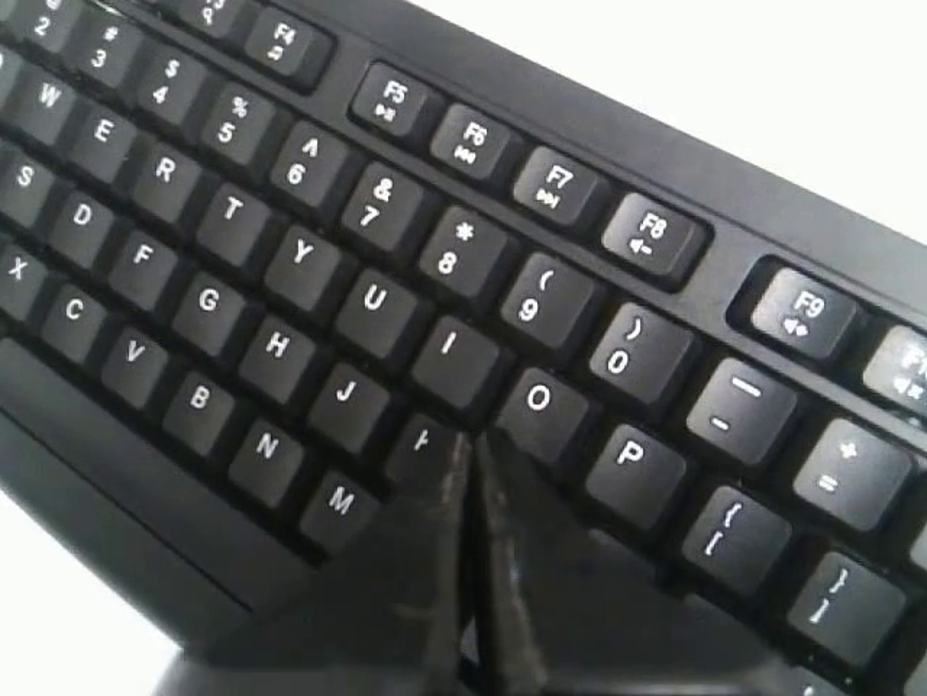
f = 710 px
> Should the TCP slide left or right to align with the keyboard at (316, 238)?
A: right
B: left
B
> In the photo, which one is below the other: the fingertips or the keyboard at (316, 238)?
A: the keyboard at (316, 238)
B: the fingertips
B
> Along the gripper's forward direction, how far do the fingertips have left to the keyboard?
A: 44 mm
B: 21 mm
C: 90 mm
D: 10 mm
A
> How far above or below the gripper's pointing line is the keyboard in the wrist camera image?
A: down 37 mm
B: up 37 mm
B
